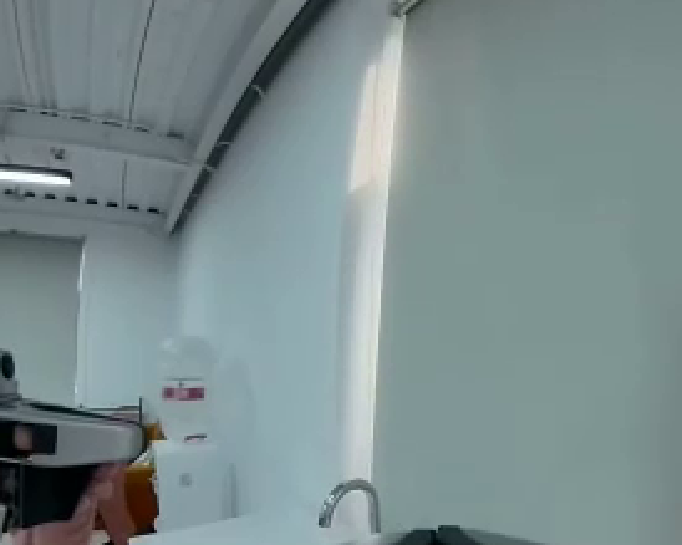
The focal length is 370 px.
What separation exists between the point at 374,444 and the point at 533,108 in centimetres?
99.2

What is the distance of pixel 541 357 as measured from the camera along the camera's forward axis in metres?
0.64

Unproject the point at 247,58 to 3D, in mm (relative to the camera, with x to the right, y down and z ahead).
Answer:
(-489, -1058, 1843)

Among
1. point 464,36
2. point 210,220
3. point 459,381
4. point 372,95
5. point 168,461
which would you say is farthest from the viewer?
point 210,220

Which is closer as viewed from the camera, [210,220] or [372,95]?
[372,95]

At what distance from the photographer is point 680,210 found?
45.5 cm

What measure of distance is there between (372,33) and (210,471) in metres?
1.95

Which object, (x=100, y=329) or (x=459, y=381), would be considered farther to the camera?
(x=100, y=329)

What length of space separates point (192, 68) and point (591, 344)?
8.270ft

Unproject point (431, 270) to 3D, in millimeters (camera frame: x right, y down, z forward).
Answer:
(231, -10, 954)

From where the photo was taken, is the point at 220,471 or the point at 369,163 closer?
the point at 369,163

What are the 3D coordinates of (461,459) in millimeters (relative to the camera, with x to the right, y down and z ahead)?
(266, 428, 760)

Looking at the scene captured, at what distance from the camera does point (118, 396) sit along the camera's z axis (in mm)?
4202

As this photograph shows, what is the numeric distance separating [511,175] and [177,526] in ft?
6.45

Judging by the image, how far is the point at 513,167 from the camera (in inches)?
30.45

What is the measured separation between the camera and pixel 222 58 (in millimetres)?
2123

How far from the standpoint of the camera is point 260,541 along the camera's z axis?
0.89m

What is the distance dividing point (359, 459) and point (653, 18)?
1.27 m

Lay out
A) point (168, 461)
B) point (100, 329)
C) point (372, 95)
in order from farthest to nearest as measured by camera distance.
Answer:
point (100, 329) → point (168, 461) → point (372, 95)

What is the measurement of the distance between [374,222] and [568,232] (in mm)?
600

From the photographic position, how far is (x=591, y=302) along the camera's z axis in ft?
1.87

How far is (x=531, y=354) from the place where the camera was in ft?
2.16

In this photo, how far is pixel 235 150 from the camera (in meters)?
2.53
